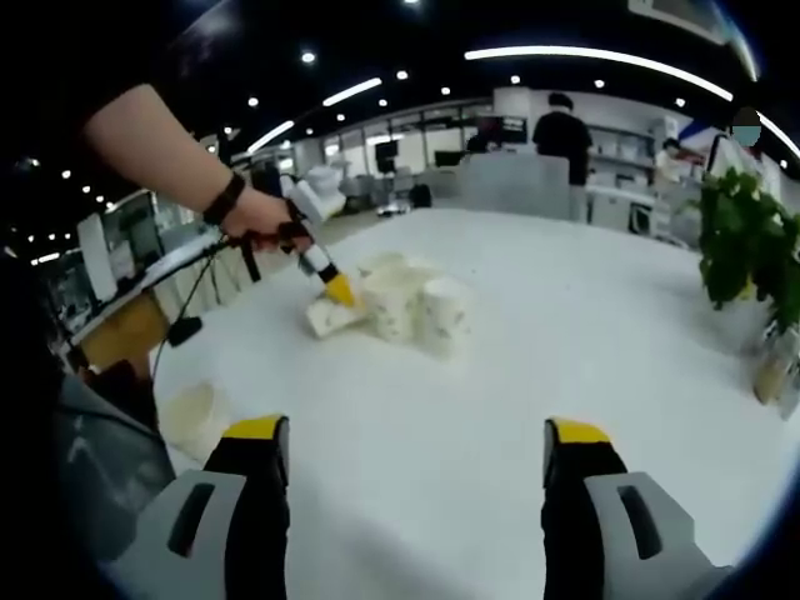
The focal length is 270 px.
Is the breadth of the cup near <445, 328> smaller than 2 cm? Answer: Nope.
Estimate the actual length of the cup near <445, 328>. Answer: It's 9.5 cm long.
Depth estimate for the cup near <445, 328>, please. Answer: About 30.0 cm from the camera.
